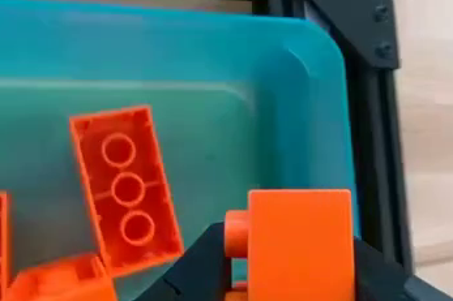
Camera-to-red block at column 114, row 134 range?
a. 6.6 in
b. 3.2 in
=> a
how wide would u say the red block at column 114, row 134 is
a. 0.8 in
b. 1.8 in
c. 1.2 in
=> c
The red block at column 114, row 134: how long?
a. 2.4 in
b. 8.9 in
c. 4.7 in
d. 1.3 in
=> a
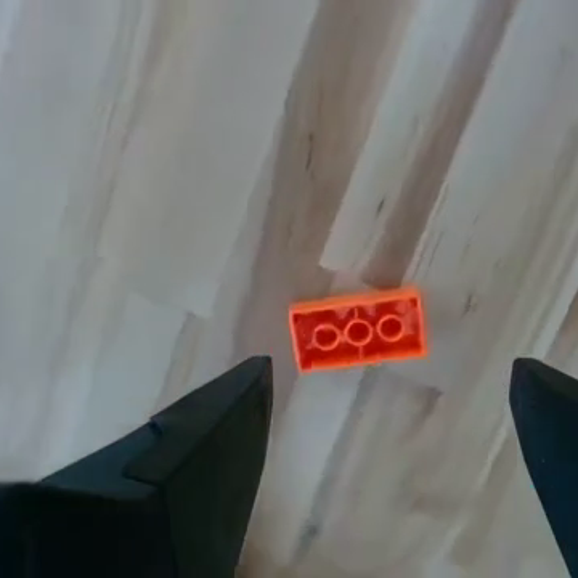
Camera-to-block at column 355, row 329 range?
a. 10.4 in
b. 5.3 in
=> a
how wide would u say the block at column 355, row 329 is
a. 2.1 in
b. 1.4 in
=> b
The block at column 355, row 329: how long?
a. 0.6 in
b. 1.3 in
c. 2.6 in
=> c
